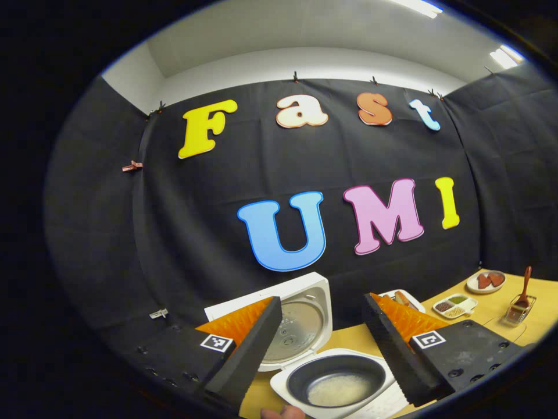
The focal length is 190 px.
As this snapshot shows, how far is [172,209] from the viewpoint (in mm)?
687

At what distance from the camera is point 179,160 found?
2.359 ft

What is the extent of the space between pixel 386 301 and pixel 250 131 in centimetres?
80.0

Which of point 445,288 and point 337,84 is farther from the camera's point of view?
point 337,84

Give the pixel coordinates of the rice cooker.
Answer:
[331, 378]

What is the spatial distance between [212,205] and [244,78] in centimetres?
82.7

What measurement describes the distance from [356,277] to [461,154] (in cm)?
106.9

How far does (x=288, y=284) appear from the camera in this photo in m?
0.284

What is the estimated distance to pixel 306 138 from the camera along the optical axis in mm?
713

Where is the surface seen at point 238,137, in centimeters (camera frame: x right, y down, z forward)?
(-18.5, -34.1, 72.6)

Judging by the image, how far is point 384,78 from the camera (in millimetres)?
792

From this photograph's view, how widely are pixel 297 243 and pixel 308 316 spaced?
36.9 cm

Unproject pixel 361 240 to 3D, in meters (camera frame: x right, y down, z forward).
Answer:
(0.305, 0.134, 0.638)

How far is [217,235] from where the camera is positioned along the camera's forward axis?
0.670 meters

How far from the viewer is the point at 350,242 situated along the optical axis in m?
0.643

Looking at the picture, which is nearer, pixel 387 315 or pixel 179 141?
pixel 387 315

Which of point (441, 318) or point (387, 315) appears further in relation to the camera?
point (441, 318)

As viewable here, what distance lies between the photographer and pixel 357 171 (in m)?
0.681
